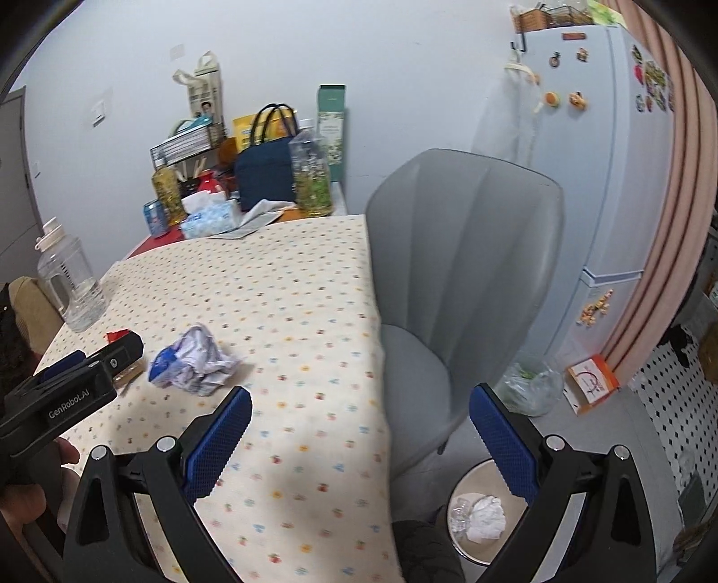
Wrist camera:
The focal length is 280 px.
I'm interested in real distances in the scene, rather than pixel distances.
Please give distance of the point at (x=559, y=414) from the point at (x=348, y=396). About 112.9 cm
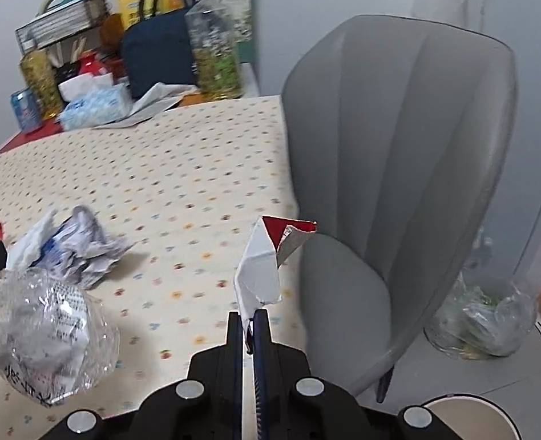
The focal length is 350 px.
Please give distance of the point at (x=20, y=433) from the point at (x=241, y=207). About 29.0 cm
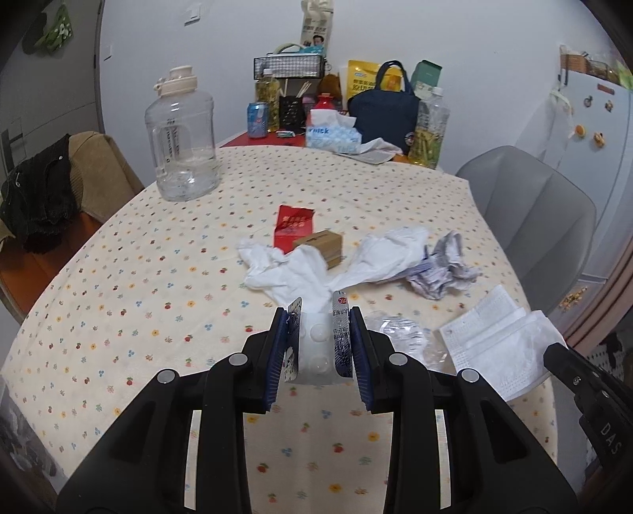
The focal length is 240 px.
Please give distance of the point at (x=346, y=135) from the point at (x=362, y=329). About 56.4 cm
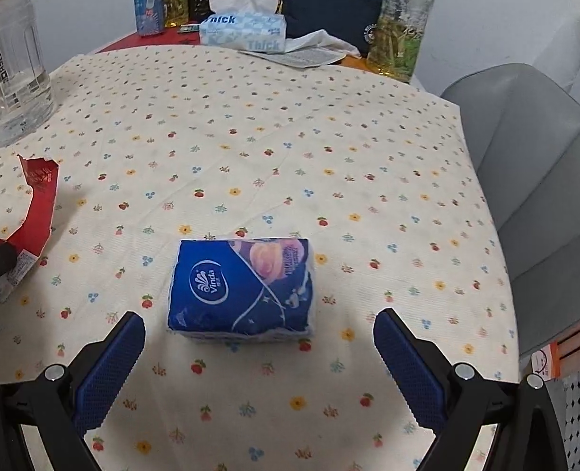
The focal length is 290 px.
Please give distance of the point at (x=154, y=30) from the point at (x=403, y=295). About 65.4 cm
